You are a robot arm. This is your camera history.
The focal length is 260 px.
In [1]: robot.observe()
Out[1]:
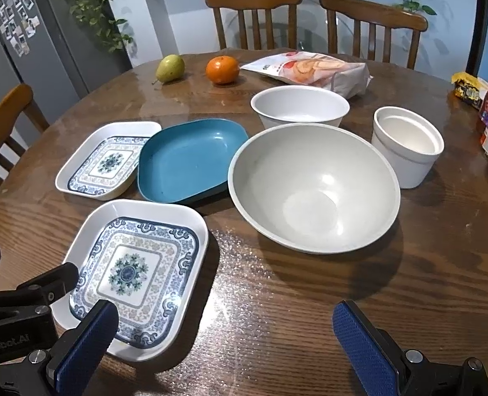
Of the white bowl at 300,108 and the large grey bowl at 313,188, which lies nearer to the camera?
large grey bowl
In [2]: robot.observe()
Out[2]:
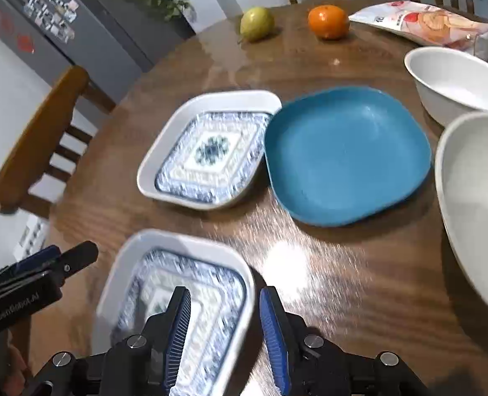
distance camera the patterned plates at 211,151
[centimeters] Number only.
27.1
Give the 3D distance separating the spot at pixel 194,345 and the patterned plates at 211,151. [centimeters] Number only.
19.1
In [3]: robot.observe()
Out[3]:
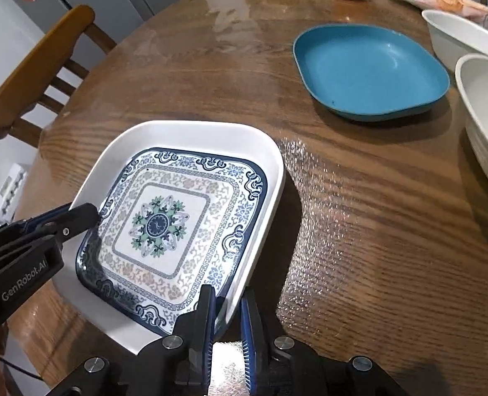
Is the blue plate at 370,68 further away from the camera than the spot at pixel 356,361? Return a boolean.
true
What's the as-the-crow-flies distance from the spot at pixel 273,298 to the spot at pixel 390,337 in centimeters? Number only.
7.5
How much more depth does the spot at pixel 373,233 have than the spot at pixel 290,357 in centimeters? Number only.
7.0
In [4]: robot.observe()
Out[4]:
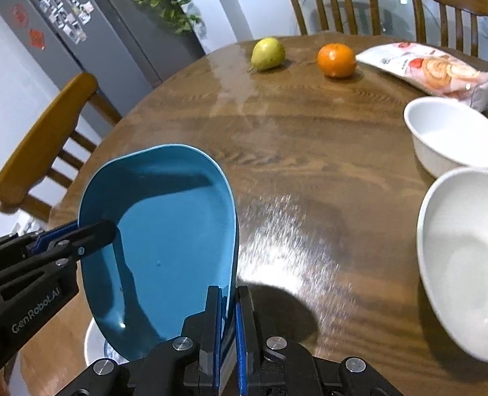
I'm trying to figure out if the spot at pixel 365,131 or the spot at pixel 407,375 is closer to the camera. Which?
spot at pixel 407,375
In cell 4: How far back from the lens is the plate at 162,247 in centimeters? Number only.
14.3
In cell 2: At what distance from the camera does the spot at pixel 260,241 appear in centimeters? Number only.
19.9
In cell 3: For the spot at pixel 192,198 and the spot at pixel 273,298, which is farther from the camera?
spot at pixel 192,198
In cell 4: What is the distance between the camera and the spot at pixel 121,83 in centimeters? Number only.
114.6
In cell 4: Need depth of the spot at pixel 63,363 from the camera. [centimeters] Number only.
20.2
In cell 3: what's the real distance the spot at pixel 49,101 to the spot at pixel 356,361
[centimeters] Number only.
63.0
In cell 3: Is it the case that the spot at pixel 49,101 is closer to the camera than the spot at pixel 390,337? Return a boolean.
false
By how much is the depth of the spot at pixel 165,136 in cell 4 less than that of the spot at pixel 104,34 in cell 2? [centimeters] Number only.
47.1
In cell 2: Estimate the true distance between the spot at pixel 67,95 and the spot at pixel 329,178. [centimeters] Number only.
64.5
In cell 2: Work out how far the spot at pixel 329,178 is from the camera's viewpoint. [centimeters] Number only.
20.1
